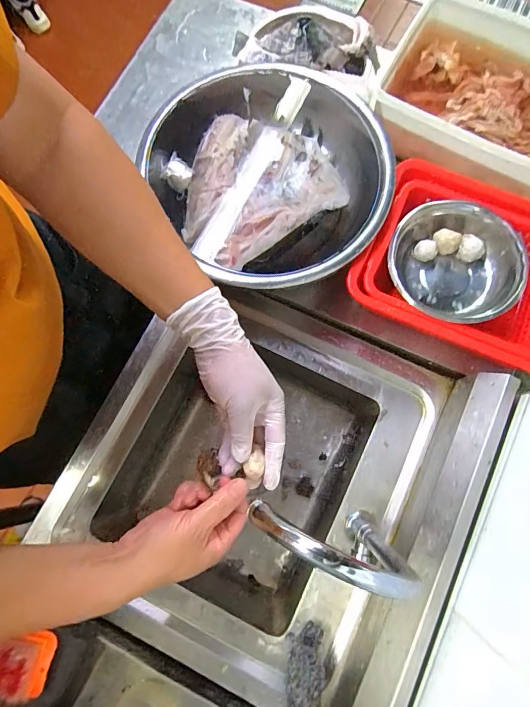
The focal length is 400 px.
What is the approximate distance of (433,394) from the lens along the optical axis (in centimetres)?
58.6

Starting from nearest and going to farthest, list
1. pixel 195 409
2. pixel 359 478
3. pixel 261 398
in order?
pixel 261 398 → pixel 359 478 → pixel 195 409

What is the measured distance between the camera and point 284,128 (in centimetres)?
59.6

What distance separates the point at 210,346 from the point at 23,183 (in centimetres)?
20.8

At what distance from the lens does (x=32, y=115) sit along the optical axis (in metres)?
0.323

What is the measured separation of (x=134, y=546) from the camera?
38.7 centimetres

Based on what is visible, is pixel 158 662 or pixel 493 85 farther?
pixel 493 85

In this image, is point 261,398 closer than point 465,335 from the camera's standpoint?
Yes

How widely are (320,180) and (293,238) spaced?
0.365ft

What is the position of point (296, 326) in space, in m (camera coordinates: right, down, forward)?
(0.049, -0.041, 0.611)

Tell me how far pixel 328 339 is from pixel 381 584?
0.372 metres

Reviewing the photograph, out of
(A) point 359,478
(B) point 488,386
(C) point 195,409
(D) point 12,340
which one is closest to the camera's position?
(D) point 12,340

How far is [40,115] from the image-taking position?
12.83 inches

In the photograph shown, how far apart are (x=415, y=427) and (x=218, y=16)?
0.819m

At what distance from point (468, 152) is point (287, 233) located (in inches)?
11.44

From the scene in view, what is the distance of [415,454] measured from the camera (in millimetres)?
576

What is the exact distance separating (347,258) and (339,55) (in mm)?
382

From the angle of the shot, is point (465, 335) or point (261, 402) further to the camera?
point (465, 335)

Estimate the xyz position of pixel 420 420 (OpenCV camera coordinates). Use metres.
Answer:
(0.234, 0.101, 0.584)

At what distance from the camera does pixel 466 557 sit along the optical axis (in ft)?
1.439

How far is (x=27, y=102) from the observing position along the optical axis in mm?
319

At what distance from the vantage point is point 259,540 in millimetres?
713

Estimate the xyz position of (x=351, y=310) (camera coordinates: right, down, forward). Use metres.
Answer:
(0.130, -0.065, 0.589)
